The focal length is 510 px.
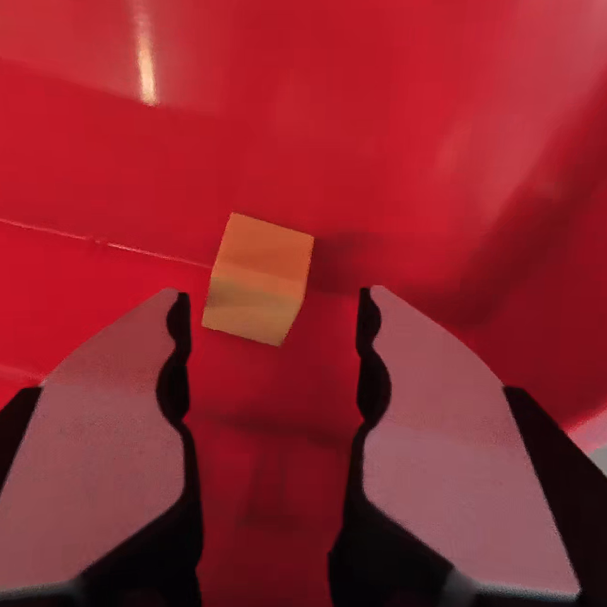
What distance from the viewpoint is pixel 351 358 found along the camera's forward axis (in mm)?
165

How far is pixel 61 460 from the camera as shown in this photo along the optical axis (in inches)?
2.92

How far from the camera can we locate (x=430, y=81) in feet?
0.371

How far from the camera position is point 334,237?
0.152m

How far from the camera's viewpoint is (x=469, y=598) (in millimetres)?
61

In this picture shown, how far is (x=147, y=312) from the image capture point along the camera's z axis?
0.365ft

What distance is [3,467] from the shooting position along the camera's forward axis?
0.073m

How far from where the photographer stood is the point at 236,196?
0.474 feet

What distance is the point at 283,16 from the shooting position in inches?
4.17
